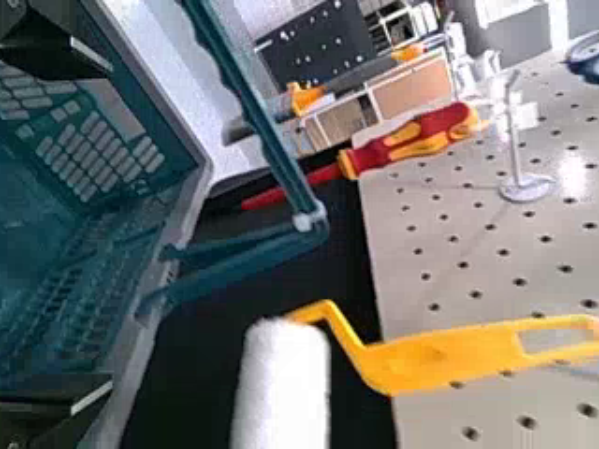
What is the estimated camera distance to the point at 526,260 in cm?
27.4

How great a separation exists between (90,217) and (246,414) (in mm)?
296

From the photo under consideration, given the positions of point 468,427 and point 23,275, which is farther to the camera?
point 23,275

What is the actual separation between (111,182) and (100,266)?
102 mm

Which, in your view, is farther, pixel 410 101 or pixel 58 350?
pixel 410 101

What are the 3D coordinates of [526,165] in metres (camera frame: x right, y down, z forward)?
(0.194, -0.050, 0.339)

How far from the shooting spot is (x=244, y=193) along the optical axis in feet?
1.75

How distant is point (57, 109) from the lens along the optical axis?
1.146ft

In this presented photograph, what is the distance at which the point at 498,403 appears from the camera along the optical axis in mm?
218

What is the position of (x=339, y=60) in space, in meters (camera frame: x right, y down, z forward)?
(0.352, -1.427, 3.513)

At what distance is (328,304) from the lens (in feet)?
0.69

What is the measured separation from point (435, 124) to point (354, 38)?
344.2 cm

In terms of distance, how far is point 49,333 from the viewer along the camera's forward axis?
0.906ft

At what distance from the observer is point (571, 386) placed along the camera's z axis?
20.7cm

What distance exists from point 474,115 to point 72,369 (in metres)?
0.30

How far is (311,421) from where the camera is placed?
0.17 meters

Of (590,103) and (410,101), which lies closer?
(590,103)
